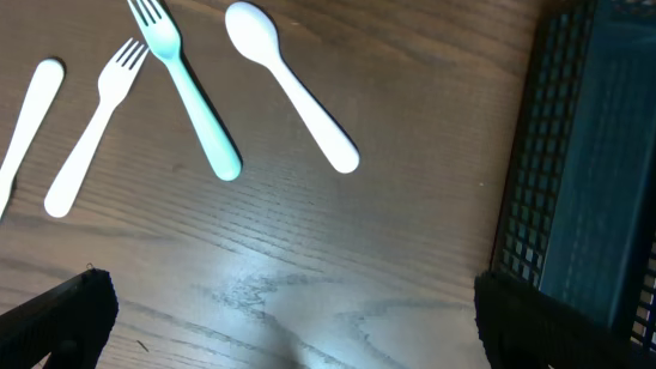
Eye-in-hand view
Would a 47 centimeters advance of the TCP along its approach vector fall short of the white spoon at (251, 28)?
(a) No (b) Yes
a
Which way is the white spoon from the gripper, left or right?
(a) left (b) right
a
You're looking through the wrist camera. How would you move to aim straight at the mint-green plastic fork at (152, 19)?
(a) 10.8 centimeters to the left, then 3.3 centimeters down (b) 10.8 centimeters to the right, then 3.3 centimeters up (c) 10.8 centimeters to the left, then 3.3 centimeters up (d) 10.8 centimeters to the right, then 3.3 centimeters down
c
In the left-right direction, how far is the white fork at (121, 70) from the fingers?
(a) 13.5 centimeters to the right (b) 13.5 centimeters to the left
b
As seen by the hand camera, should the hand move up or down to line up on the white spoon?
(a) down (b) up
b
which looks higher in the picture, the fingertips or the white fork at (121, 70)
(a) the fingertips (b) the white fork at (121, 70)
b
